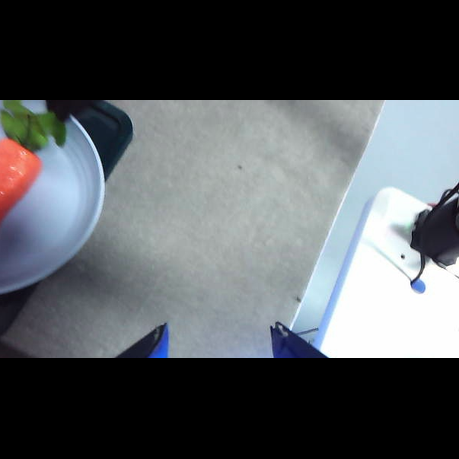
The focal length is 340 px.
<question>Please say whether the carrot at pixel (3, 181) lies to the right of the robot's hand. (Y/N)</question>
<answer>N.</answer>
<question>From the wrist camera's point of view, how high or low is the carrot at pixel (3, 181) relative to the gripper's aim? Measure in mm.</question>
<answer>Up by 35mm.</answer>
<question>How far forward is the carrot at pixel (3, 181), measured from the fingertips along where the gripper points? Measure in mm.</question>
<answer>189mm.</answer>
